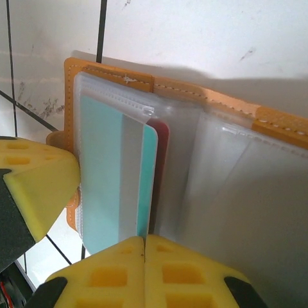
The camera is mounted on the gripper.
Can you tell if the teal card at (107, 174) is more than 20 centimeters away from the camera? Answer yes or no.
No.
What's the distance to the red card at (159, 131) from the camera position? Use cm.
Approximately 8.0 centimeters.
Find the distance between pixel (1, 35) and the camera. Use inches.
Approximately 7.0 inches.
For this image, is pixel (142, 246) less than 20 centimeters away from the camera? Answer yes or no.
Yes.
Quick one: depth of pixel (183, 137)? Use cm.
Approximately 8.4 centimeters.
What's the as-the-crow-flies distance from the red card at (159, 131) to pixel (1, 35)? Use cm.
Approximately 16.9 centimeters.
